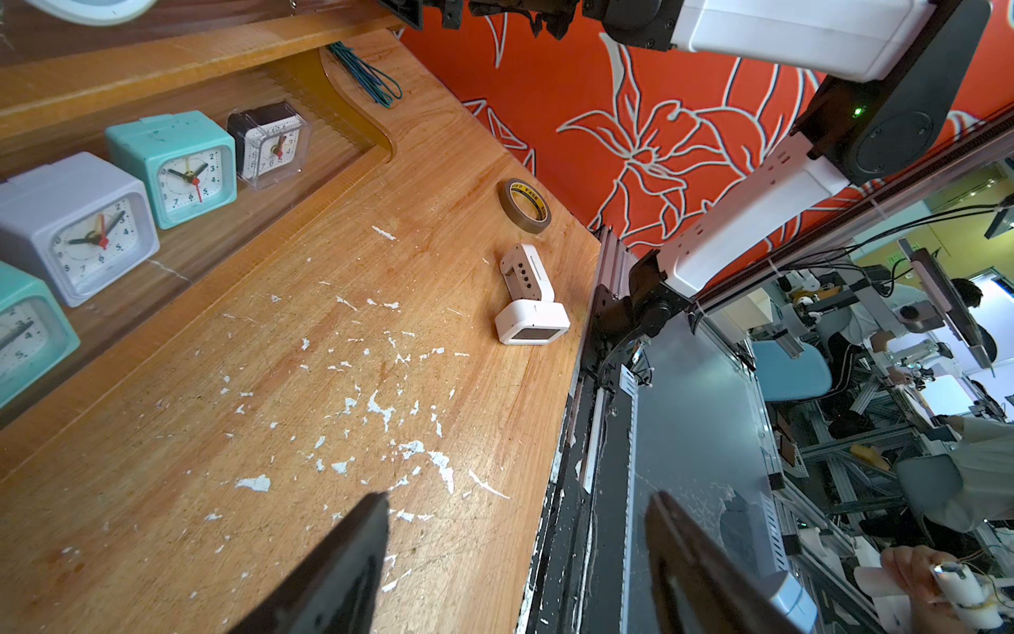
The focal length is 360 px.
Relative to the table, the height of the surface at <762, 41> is 341 millimetres.
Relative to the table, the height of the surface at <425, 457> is 0 millimetres.
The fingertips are 222 millimetres off the table.
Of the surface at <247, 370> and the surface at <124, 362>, the surface at <247, 370> is lower.
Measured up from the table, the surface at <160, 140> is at 78 millimetres.
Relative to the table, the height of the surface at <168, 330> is 23 millimetres.
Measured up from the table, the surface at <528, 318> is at 47 millimetres.
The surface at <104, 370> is 23 millimetres above the table.
